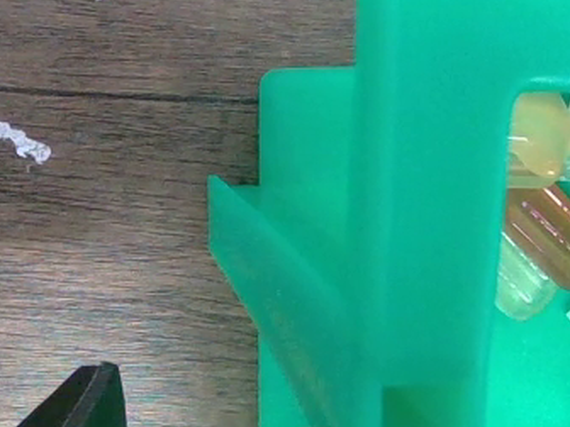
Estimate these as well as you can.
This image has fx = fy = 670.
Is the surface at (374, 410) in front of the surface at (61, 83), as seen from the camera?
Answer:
yes
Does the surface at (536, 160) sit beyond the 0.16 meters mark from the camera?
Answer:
no
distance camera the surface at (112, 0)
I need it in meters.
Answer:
roughly 0.112 meters
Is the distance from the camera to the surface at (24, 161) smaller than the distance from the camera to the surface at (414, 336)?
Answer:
no
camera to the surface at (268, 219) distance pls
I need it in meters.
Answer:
roughly 0.092 meters
